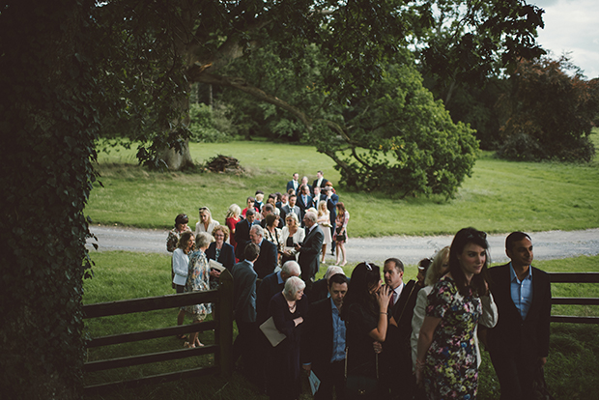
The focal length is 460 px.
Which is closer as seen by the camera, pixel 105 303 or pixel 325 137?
pixel 105 303

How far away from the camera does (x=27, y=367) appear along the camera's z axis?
438 cm

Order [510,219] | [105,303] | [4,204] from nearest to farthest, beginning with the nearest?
1. [4,204]
2. [105,303]
3. [510,219]

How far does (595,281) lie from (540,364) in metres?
2.78

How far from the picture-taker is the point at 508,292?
478 centimetres

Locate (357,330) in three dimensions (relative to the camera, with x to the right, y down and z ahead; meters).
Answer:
(0.56, 1.26, 4.36)

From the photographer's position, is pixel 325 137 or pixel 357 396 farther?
pixel 325 137

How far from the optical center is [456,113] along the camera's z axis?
193 feet

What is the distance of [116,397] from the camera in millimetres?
5422

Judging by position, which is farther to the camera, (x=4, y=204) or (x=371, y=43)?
(x=371, y=43)

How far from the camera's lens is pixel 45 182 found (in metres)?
4.23

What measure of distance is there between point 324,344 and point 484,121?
5808 cm

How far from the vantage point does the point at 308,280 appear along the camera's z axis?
354 inches

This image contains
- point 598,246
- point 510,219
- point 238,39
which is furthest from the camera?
point 510,219

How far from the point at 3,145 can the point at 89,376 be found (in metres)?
3.39

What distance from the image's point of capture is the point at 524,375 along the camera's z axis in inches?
188

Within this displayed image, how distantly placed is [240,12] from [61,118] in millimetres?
5625

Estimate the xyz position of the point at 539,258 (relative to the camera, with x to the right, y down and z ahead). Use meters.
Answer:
(8.01, 1.95, 15.18)

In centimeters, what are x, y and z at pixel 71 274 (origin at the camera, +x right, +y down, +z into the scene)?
(-229, 75, 455)

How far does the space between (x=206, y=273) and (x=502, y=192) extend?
2612 cm

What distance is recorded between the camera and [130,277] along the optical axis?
35.4ft

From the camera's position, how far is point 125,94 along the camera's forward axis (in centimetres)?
805

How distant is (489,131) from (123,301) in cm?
5963
